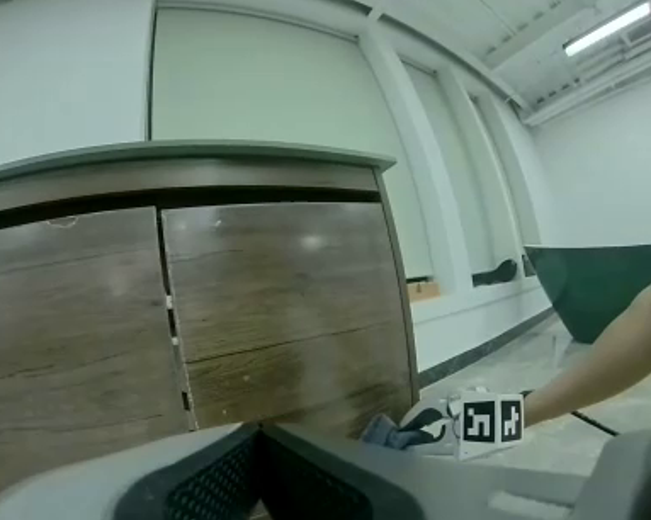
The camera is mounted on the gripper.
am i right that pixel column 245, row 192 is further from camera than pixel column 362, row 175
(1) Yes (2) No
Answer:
2
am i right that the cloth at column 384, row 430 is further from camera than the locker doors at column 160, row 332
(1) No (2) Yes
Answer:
2
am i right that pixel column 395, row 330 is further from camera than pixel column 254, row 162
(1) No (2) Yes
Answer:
2
